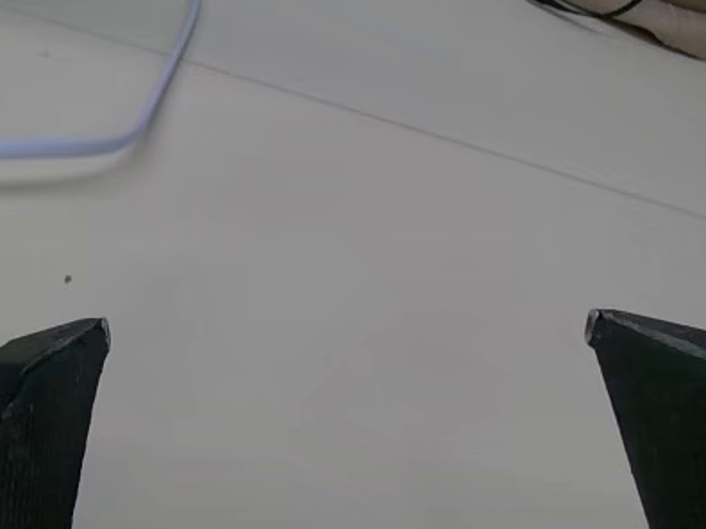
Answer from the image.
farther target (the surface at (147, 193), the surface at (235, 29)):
surface at (235, 29)
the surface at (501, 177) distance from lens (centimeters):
27.7
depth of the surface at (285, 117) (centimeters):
26.6
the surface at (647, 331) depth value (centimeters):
9.3
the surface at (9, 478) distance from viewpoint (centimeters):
6.5
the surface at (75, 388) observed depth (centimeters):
8.6
